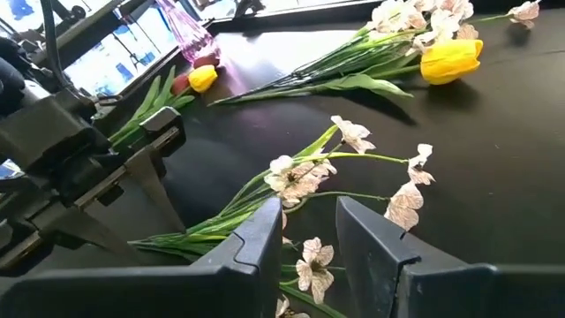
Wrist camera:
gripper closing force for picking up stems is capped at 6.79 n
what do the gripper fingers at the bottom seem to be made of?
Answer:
dark, hard plastic, by the look of it
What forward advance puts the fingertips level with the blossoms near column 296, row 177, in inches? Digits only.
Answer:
4.0
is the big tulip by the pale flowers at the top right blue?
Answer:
no, that tulip is yellow.
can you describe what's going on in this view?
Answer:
a dark tabletop has several bunches of flowers lying on it, with pale blossoms in the middle and more flowers towards the back. dark gripper fingers reach in from the bottom edge, and more black robotic hardware is visible on the left. bright light comes in at the top left.
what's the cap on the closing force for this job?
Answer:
6.79 n
